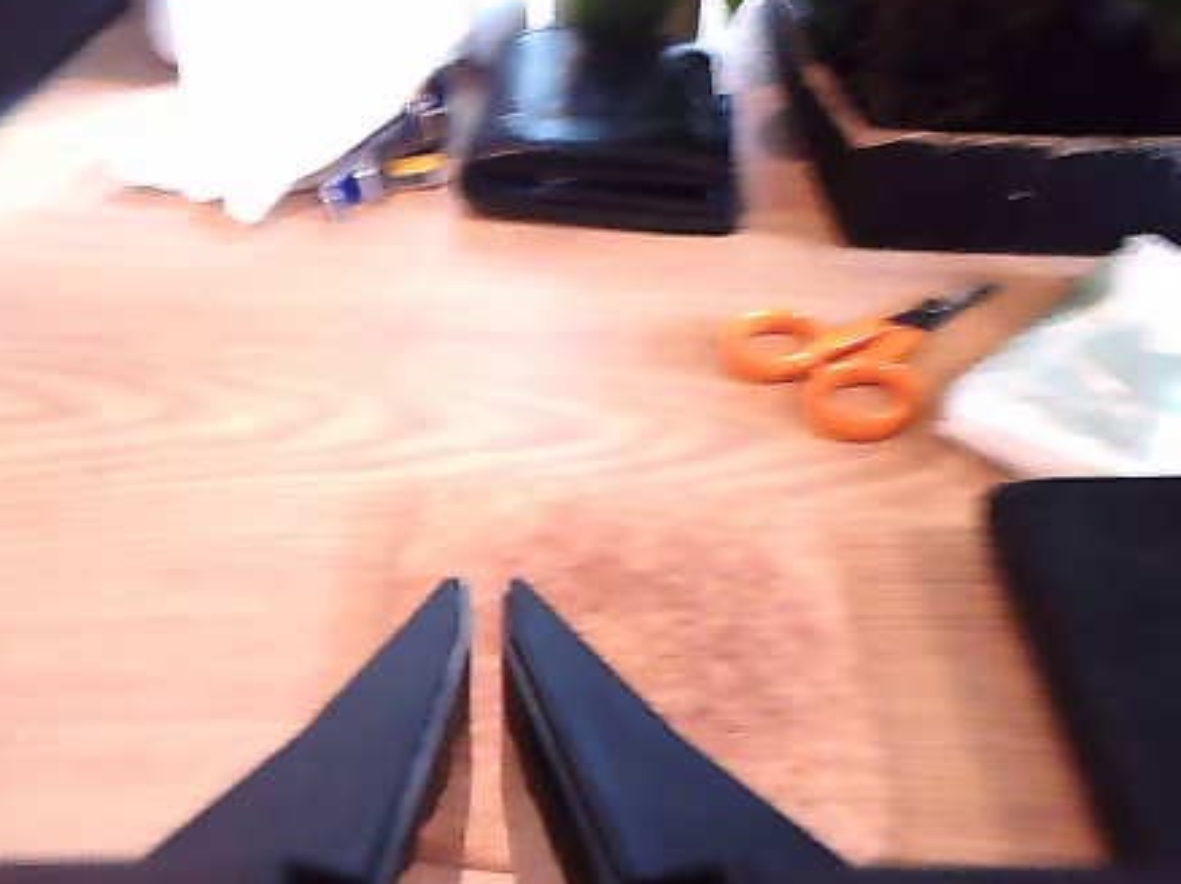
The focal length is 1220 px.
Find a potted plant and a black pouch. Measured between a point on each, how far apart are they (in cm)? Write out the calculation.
Potted plant: at (990, 90), depth ≈ 44.3 cm
Black pouch: at (605, 125), depth ≈ 40.9 cm
Offset in the image plane ≈ 14.3 cm
Depth offset = 44.3 - 40.9 = 3.4 cm
Distance = sqrt(offset in the image plane^2 + depth offset^2) = sqrt(14.3^2 + 3.4^2) = 14.7 cm
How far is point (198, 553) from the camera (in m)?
0.282
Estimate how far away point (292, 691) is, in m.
0.250
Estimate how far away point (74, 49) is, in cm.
51.1
